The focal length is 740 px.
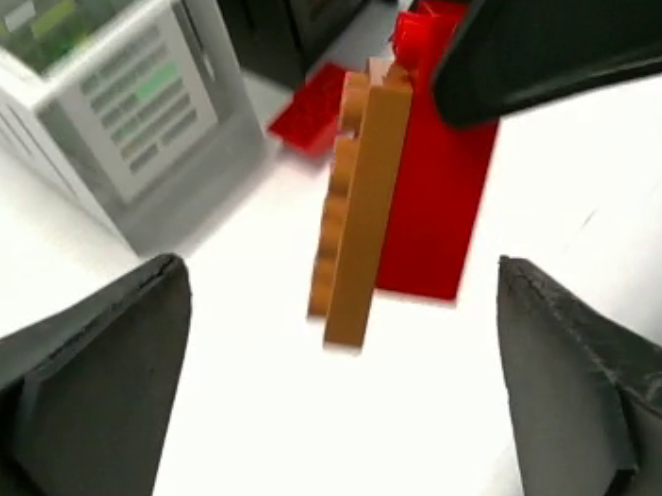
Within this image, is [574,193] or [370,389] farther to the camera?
[574,193]

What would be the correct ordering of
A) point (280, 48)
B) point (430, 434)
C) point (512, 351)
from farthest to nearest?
point (280, 48) → point (430, 434) → point (512, 351)

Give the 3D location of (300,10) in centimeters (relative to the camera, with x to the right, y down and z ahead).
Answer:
(-1.8, -14.4, 43.8)

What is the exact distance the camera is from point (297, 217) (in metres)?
0.433

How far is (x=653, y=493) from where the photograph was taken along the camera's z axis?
0.223 feet

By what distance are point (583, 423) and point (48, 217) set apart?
426mm

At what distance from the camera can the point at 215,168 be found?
1.511 feet

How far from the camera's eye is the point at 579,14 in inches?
5.35

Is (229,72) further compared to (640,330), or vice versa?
(229,72)

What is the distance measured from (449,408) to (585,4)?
0.260 m

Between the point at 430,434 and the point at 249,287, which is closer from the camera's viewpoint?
the point at 430,434

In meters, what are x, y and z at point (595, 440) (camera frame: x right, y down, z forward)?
(0.030, 0.022, 0.085)

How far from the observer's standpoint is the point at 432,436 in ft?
1.176

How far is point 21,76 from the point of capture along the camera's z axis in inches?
13.31

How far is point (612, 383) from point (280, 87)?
0.425 meters

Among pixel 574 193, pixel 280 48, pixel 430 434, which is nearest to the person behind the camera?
pixel 430 434

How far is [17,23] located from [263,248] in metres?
0.179

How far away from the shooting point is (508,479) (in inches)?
13.50

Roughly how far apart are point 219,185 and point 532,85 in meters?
0.329

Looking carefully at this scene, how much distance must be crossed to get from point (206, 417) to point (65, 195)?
0.173 m

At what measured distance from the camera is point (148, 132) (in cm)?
40.5

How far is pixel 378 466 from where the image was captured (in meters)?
0.356

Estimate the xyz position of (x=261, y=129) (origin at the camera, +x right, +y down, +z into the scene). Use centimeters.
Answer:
(-4.4, -7.5, 46.5)
